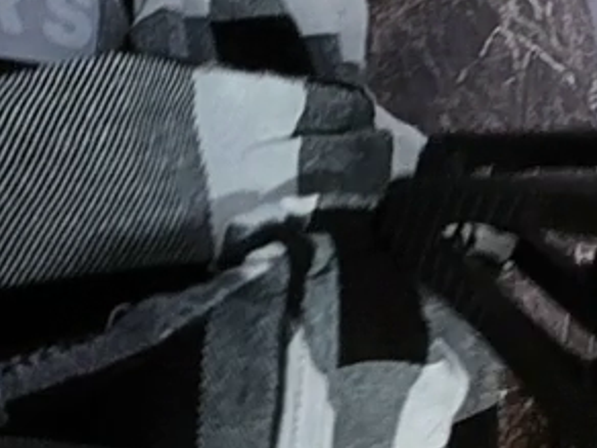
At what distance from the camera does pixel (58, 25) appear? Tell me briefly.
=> Roughly 6 in from the viewpoint.
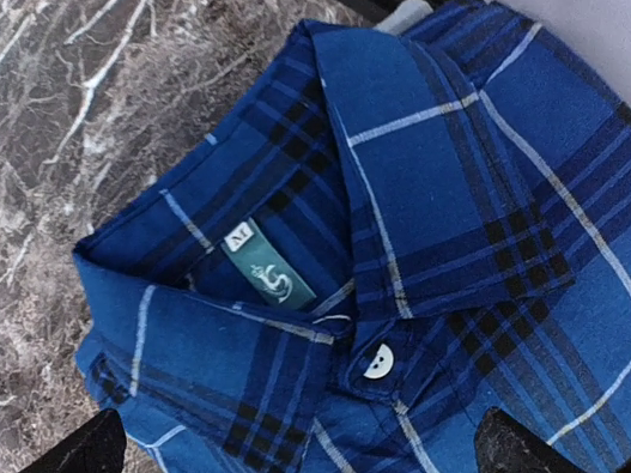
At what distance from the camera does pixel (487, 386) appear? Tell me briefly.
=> Roughly 5 in from the viewpoint.
